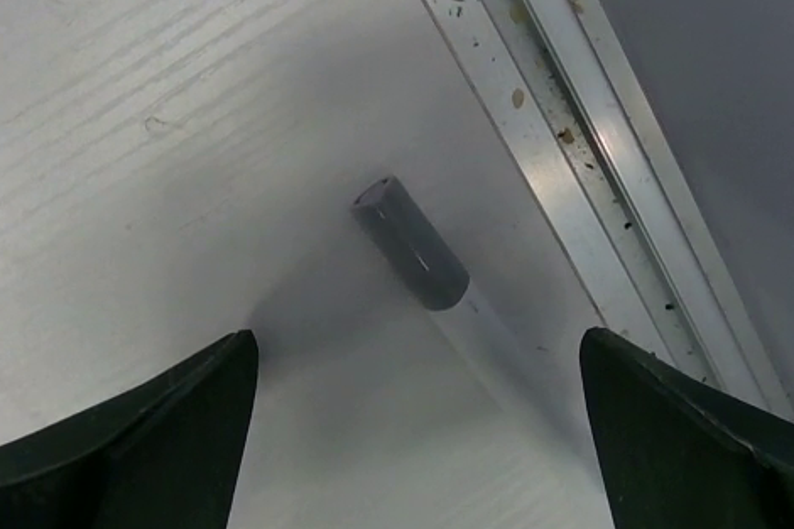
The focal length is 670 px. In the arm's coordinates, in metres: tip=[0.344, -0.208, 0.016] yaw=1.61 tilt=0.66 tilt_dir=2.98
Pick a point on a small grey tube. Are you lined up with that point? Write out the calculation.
Small grey tube: at (387, 213)
Spot straight below the gripper: (411, 302)
Gap right in the image ≈ -0.005 m
Gap up in the image ≈ 0.022 m
Image right, in the arm's axes = (cos(yaw), sin(yaw)) = (cos(1.61), sin(1.61)) = (-0.039, 0.999)
Image up, in the arm's axes = (-sin(yaw), cos(yaw)) = (-0.999, -0.039)
Move = gap right × image right + gap up × image up = -0.005 × (-0.039, 0.999) + 0.022 × (-0.999, -0.039) = (-0.022, -0.006) m
New position = tip + move = (0.344, -0.208) + (-0.022, -0.006) = (0.322, -0.214) m
Distance to move = √((-0.022)² + (-0.006)²) = 0.023 m
Lined up (within 0.02 m)? 0.023 ≥ 0.02, so no
